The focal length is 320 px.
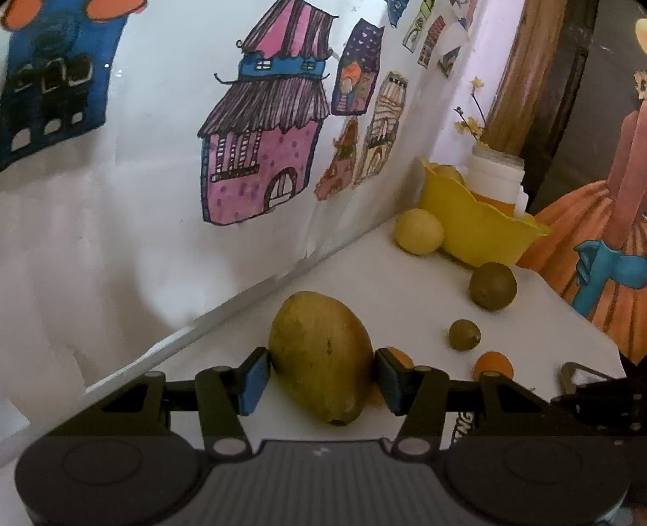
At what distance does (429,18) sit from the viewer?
0.207 metres

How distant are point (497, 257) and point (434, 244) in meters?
0.093

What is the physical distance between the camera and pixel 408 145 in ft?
1.126

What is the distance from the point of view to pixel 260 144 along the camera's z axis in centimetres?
13.4

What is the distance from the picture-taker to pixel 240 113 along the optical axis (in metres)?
0.114

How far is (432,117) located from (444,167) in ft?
0.241

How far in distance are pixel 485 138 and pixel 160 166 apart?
0.523 metres

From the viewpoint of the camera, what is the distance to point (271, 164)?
14.7 centimetres

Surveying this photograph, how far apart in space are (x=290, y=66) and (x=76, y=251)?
11.5cm

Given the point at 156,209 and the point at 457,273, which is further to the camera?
the point at 457,273

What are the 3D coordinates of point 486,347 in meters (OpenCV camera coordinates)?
(0.153, 0.077, 0.259)

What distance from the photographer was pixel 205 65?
0.088 m

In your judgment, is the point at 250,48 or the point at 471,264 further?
the point at 471,264

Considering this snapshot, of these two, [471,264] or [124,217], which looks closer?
[124,217]

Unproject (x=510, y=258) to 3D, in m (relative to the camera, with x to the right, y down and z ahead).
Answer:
(0.253, -0.008, 0.371)

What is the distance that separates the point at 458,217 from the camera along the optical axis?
0.357 m

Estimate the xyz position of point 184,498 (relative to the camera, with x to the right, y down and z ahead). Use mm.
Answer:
(-24, 40, 39)

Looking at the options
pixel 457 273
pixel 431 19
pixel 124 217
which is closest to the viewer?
pixel 124 217

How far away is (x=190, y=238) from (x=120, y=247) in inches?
1.33

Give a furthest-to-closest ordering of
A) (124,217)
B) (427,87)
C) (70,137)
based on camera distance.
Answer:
(427,87), (124,217), (70,137)

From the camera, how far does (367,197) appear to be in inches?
11.65

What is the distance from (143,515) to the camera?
32 mm

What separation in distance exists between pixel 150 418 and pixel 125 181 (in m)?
0.074
